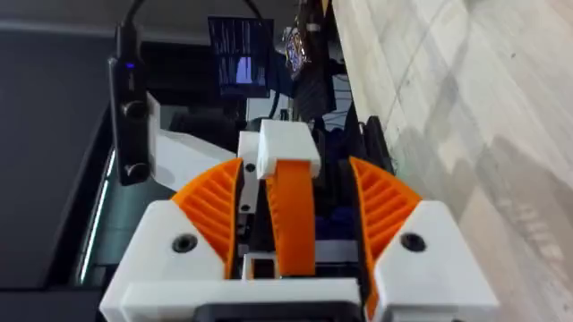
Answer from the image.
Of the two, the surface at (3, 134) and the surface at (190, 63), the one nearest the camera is the surface at (3, 134).
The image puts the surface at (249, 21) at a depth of 5.4 feet.
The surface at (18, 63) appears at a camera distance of 8.2 feet.
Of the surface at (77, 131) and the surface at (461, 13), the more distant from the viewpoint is the surface at (77, 131).
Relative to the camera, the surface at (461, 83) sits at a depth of 0.9 feet.
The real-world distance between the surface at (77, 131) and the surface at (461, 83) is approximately 8.4 feet.
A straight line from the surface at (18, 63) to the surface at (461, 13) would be 10.5 feet long.
